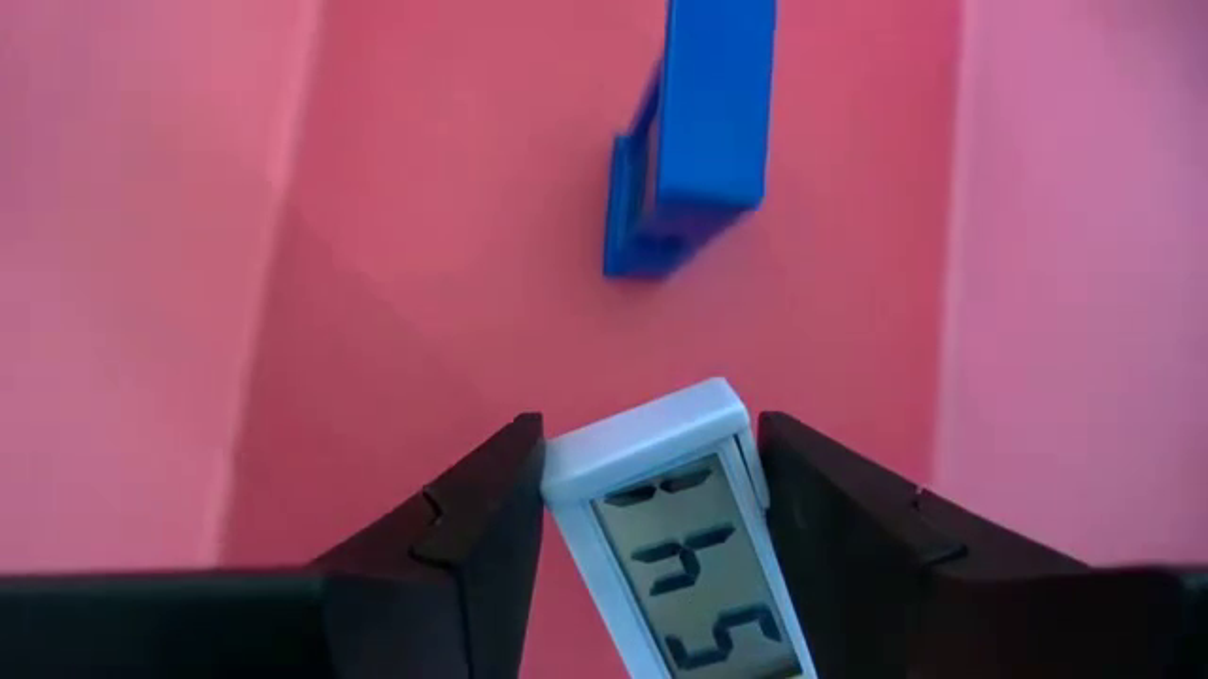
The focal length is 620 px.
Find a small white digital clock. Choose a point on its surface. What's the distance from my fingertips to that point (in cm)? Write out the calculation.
Where the fingertips would meet: pixel (660, 440), depth: about 10.9 cm
Small white digital clock: pixel (652, 483), depth: about 9.7 cm
Ahead = object depth - fingertip depth = 9.7 - 10.9 = -1.2 cm
Right of the fingertips: about -0.3 cm
Down from the fingertips: about 0.5 cm
Straight-line distance = sqrt(ahead^2 + right^2 + down^2) = sqrt((-1.2)^2 + (-0.3)^2 + 0.5^2) = 1.3 cm
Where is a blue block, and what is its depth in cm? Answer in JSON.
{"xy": [689, 153], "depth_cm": 8.8}
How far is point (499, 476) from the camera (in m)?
0.079
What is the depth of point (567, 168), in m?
0.150
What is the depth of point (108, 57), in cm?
13.7
